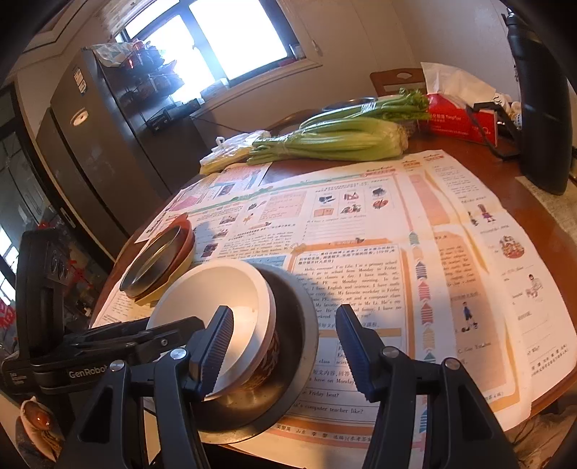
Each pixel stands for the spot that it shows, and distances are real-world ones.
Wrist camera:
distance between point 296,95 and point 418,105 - 44.8 inches.
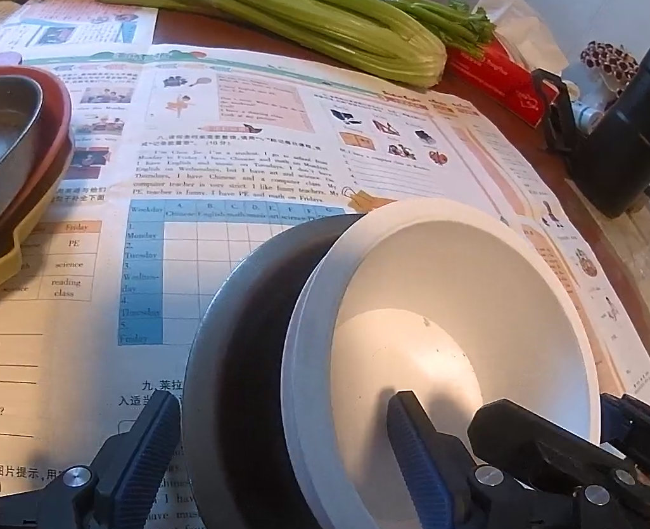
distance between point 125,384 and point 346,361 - 2.9 inches.
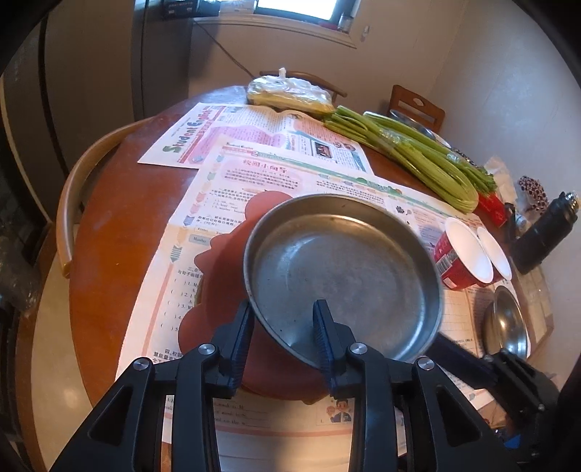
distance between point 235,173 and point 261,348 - 8.8 inches.
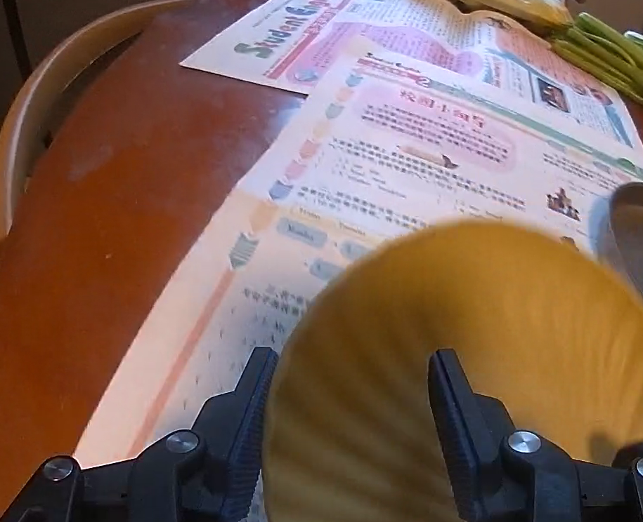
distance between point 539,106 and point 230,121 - 9.2 inches.
